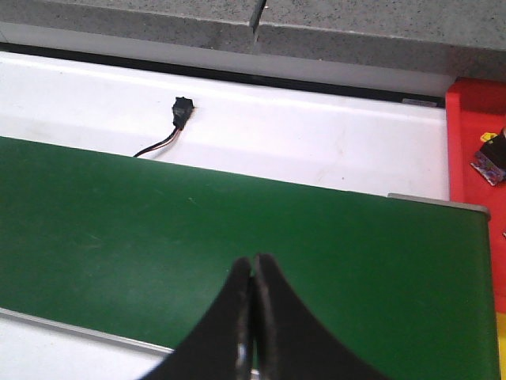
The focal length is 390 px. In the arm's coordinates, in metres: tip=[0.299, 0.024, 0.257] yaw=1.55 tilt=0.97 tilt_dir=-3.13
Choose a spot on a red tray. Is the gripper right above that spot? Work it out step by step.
Red tray: at (470, 134)
Going straight down, the gripper lands at: (272, 378)
Offset right in the picture ≈ 0.223 m
Offset up in the picture ≈ 0.242 m
Picture right, in the arm's axes = (cos(yaw), sin(yaw)) = (cos(1.55), sin(1.55)) = (0.021, 1.000)
Picture up, in the arm's axes = (-sin(yaw), cos(yaw)) = (-1.000, 0.021)
Move = offset right · picture right + offset up · picture up = 0.223 · (0.021, 1.000) + 0.242 · (-1.000, 0.021) = (-0.237, 0.228) m
Goal = tip + move = (0.299, 0.024) + (-0.237, 0.228) = (0.062, 0.252) m
Distance to move = √((-0.237)² + 0.228²) = 0.329 m
Lined up (within 0.02 m)? 0.329 ≥ 0.02, so no
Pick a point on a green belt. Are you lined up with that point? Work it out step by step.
Green belt: at (119, 222)
Going straight down, the gripper lands at: (272, 378)
Offset right in the picture ≈ -0.121 m
Offset up in the picture ≈ 0.115 m
Picture right, in the arm's axes = (cos(yaw), sin(yaw)) = (cos(1.55), sin(1.55)) = (0.021, 1.000)
Picture up, in the arm's axes = (-sin(yaw), cos(yaw)) = (-1.000, 0.021)
Move = offset right · picture right + offset up · picture up = -0.121 · (0.021, 1.000) + 0.115 · (-1.000, 0.021) = (-0.118, -0.119) m
Goal = tip + move = (0.299, 0.024) + (-0.118, -0.119) = (0.181, -0.095) m
Distance to move = √((-0.118)² + (-0.119)²) = 0.168 m
Lined up (within 0.02 m)? 0.168 ≥ 0.02, so no
